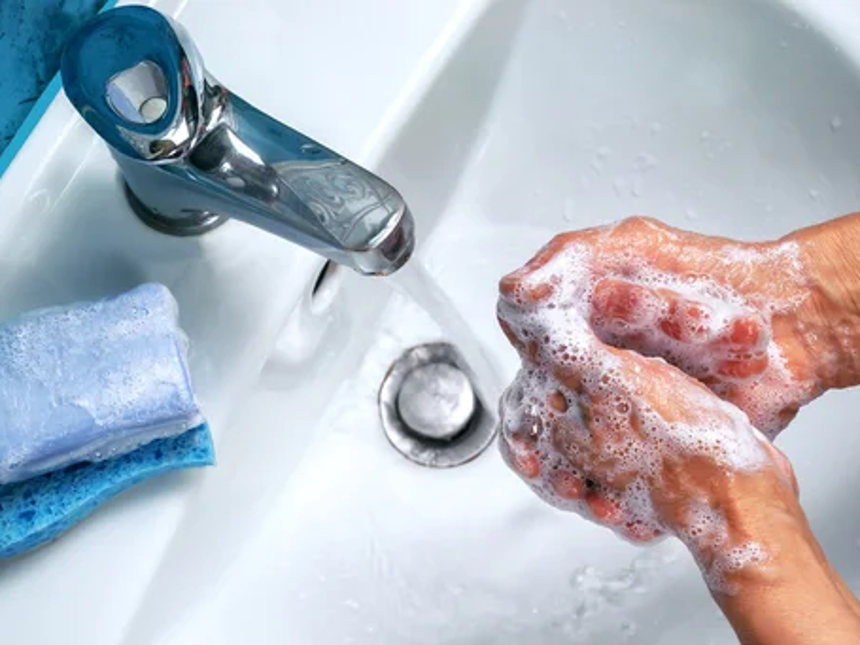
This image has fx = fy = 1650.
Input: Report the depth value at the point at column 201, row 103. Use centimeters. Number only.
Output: 59.8
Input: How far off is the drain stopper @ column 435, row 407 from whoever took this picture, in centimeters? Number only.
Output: 80.4
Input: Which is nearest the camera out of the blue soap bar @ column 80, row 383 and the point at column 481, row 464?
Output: blue soap bar @ column 80, row 383
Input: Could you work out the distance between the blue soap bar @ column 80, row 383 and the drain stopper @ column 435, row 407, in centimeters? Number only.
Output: 22.8
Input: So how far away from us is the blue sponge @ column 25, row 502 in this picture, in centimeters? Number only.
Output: 62.8
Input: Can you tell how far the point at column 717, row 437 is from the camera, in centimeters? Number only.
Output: 65.0
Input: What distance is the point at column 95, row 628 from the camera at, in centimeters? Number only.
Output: 65.3
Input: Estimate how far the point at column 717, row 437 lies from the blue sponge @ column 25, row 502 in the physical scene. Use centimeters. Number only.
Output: 26.9
